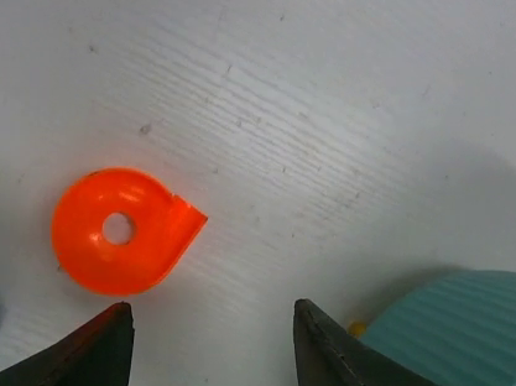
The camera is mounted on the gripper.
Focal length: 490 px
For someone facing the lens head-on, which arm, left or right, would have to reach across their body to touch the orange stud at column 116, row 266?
left

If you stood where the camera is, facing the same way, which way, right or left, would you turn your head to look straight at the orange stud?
left

